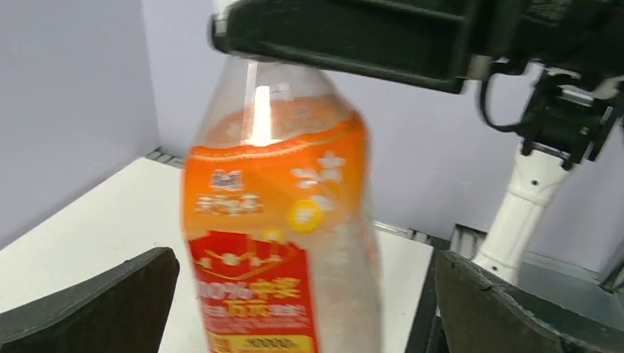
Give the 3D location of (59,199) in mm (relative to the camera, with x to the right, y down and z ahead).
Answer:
(-498, 46, 864)

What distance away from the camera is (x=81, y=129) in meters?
0.875

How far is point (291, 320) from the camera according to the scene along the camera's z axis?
147 millimetres

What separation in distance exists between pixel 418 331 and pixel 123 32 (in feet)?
2.643

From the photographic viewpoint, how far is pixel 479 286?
0.107 metres

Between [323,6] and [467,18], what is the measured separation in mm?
49

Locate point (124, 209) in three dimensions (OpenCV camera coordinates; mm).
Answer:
(-374, 67, 877)

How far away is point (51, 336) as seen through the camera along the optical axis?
8.0 cm

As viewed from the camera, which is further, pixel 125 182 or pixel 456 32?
pixel 125 182

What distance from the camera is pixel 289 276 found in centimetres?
14.0

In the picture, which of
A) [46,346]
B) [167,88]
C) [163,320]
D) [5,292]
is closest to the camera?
[46,346]

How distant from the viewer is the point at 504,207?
533 millimetres

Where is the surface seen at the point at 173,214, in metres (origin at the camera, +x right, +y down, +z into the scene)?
(-0.277, 0.078, 0.878)

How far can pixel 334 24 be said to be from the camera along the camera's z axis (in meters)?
0.151

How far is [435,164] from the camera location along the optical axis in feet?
2.826

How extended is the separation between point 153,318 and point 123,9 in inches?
36.11

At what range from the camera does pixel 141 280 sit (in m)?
0.120

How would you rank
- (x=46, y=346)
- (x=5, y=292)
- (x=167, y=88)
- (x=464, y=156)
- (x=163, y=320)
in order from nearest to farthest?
(x=46, y=346) → (x=163, y=320) → (x=5, y=292) → (x=464, y=156) → (x=167, y=88)

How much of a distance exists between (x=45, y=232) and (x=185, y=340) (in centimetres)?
37.7

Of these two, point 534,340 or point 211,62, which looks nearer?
point 534,340

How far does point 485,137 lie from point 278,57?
727 mm
